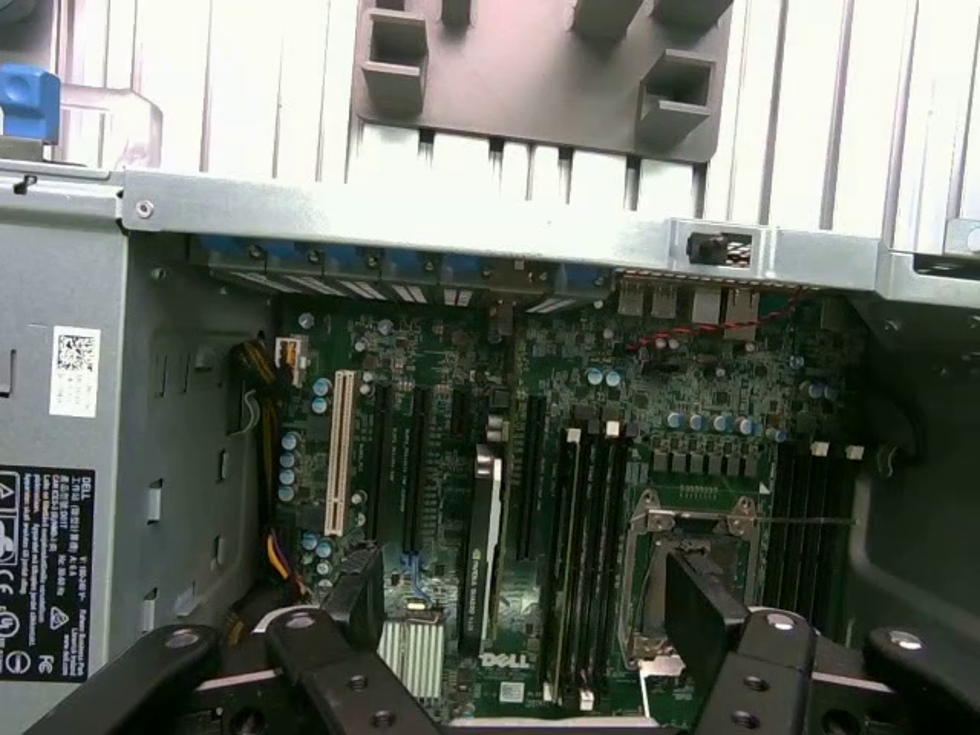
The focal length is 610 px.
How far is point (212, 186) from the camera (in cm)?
16.9
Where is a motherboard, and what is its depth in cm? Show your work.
Pixel: (525, 466)
Edge pixels: (278, 494), (849, 505)
Size in pixels = √((849 − 278)² + (505 − 494)²) = 571 px
Actual size ≈ 31.8 cm
Depth = focal length × actual size / size in pixels = 610 × 31.8 / 571 = 34.0 cm
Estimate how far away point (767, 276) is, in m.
0.182
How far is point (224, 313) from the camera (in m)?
0.251
